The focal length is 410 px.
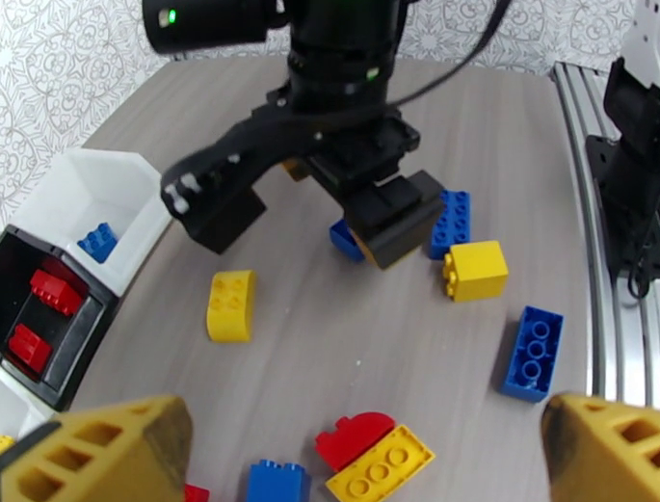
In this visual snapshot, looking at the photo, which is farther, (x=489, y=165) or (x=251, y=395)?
(x=489, y=165)

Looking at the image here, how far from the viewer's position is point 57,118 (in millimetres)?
504

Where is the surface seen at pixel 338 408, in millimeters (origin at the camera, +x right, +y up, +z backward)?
(5, -108, -260)

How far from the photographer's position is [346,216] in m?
0.22

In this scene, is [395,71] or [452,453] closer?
[452,453]

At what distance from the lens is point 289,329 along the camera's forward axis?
303 mm

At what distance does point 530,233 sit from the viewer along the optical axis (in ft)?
1.06

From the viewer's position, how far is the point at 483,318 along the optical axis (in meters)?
0.28

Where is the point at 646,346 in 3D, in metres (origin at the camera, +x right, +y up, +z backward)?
(0.255, -0.083, -0.240)

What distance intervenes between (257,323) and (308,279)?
0.06 m

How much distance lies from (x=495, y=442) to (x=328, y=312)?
0.16 metres

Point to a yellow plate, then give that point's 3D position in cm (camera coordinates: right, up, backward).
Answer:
[381, 469], at (2.9, -13.7, -22.1)

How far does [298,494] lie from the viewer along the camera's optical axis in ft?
0.66

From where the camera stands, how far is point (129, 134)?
529 mm

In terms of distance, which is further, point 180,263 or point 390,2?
point 180,263

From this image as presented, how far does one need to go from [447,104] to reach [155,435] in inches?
18.83

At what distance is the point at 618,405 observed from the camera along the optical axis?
71mm

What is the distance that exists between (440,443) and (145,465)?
213mm

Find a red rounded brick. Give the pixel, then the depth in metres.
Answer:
[354, 437], 0.219 metres
